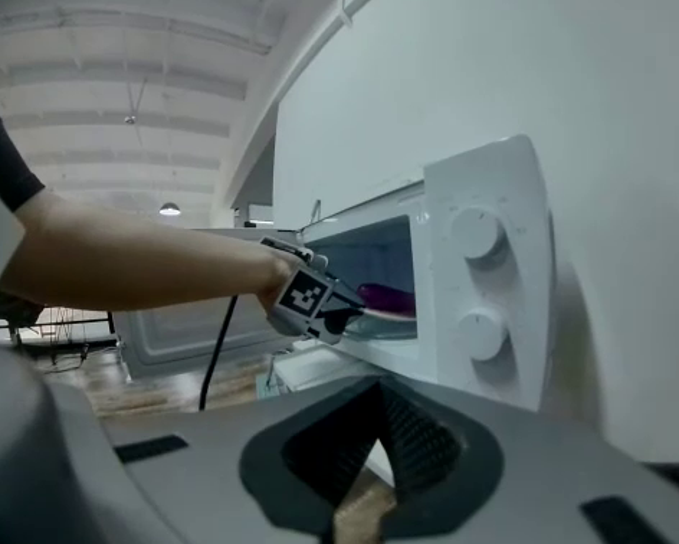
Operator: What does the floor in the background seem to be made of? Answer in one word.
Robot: Wood
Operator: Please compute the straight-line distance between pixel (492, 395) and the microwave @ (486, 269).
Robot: 4 inches or so.
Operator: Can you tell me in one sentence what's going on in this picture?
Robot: A person's arm is reaching a hand-held gripper into an open white microwave that has a purple object on a plate inside, seen from above another gripper's jaws.
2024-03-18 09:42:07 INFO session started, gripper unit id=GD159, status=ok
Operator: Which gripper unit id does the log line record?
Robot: The log line records the gripper unit id as GD159.
